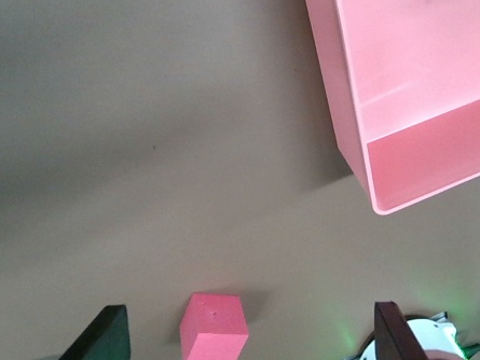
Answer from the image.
Tell me whether the glossy pink plastic bin located at (465,12) is above or below the gripper axis in the wrist view, and how far.
up by 17.3 cm

Where does the glossy pink plastic bin located at (465,12) sit laterally compared with the fingertips?
right by 19.7 cm

How deep is the glossy pink plastic bin located at (465,12) relative to the fingertips, in the gripper's pointing direction?
26.5 cm

